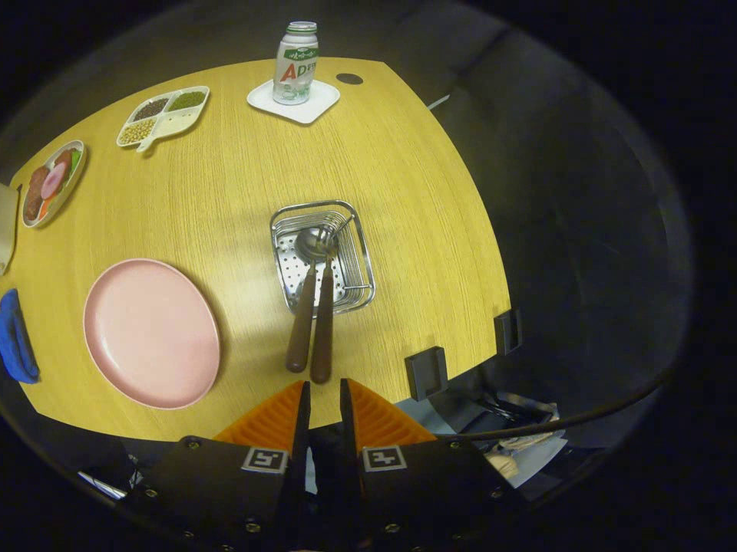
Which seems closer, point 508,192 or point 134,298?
point 134,298

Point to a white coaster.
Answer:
(305,113)

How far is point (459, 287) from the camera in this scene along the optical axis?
35.9cm

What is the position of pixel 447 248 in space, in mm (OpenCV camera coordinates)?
(122, -47, 361)

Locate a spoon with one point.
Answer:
(301, 314)

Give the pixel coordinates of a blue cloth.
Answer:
(14,336)

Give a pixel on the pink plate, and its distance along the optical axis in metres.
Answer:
(150,330), 0.200 metres

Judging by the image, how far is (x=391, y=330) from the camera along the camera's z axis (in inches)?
12.33

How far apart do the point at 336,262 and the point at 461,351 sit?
0.803 ft

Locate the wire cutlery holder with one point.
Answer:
(297, 275)

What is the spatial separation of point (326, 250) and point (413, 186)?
19.1 centimetres

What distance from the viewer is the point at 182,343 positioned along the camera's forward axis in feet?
0.705

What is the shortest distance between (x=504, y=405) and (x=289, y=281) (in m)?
1.371

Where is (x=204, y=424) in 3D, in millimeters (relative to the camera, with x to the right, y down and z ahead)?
(-202, 225, 209)

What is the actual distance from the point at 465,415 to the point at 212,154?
6.065 ft

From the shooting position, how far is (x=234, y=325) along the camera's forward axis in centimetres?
24.9

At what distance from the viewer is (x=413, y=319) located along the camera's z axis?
326 mm

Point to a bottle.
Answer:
(297, 60)

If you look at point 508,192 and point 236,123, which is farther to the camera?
point 508,192

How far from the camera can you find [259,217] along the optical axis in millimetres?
275

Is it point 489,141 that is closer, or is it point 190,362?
point 190,362

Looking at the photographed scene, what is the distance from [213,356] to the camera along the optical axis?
0.220 m

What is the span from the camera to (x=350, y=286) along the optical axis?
0.298 meters
